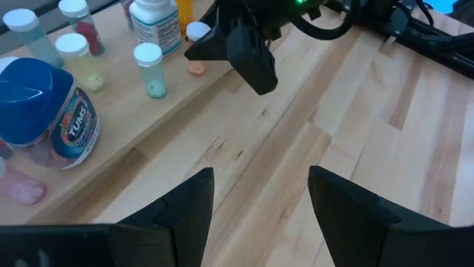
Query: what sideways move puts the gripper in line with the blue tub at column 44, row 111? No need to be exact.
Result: 15 cm to the left
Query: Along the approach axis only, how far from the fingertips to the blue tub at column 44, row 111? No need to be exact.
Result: 7 cm
